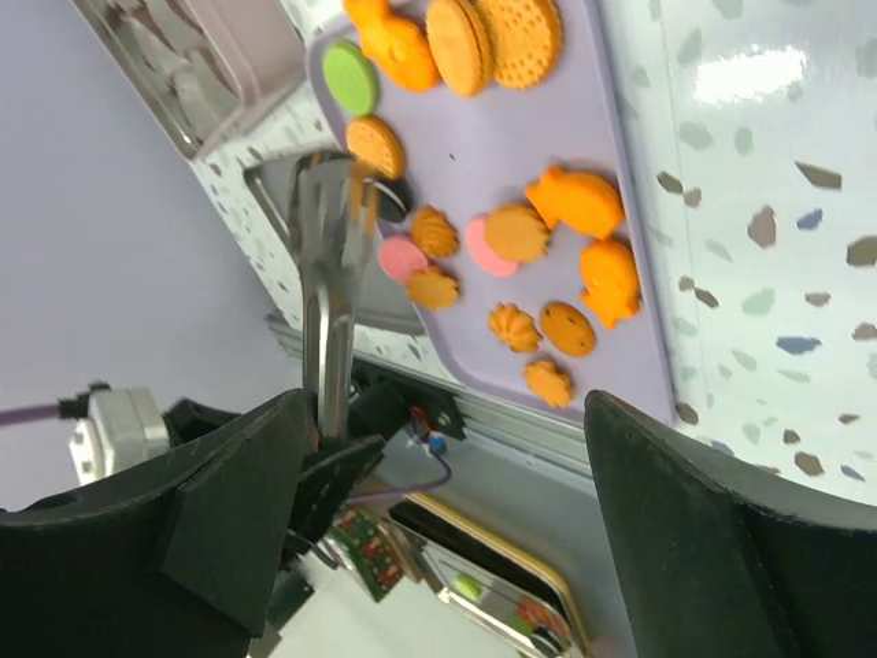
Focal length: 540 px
How far does the arm still need to advance before the fingertips are even with the orange flower cookie at pixel column 513, row 325 in centimeters? Format: JSON

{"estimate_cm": 17.5}

How far does the arm still need to advance before the fingertips are even with the round chip cookie at pixel column 370, row 137 in centimeters? Format: JSON

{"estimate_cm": 25.1}

How far does the arm still need to advance before the fingertips are even with the lilac tray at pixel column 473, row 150 in centimeters? Format: JSON

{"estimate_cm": 21.0}

What lateral offset separates the lilac tray from the gripper's fingertips in centimeters? Format: JSON Count right as positive.

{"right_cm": 1.5}

